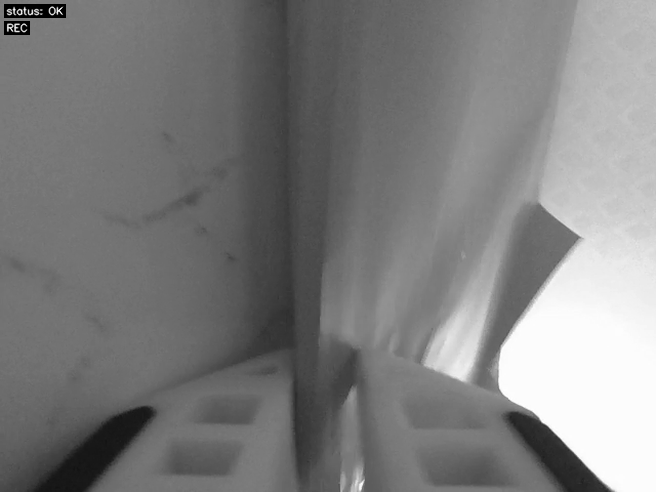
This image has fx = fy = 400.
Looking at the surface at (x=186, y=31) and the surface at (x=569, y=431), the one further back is the surface at (x=569, y=431).
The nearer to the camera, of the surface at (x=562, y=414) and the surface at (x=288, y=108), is the surface at (x=288, y=108).
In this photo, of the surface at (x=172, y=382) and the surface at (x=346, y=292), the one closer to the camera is the surface at (x=172, y=382).
